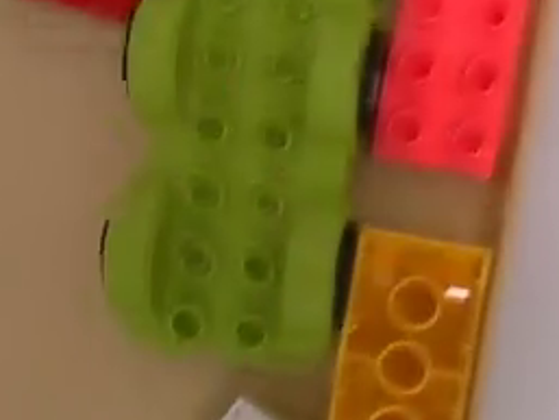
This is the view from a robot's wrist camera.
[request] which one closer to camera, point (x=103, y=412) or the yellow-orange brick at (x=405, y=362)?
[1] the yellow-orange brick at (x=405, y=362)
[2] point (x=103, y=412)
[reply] [1]
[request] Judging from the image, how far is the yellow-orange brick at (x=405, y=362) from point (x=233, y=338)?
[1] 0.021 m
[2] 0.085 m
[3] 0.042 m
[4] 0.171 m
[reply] [3]
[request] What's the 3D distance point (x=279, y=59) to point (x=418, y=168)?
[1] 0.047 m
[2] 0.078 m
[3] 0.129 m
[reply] [1]
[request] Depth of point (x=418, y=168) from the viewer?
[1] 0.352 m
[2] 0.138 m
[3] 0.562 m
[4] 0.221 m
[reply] [4]
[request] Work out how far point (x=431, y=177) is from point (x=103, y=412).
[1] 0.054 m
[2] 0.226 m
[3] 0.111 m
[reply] [3]
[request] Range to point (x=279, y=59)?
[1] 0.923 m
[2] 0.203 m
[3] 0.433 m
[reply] [2]
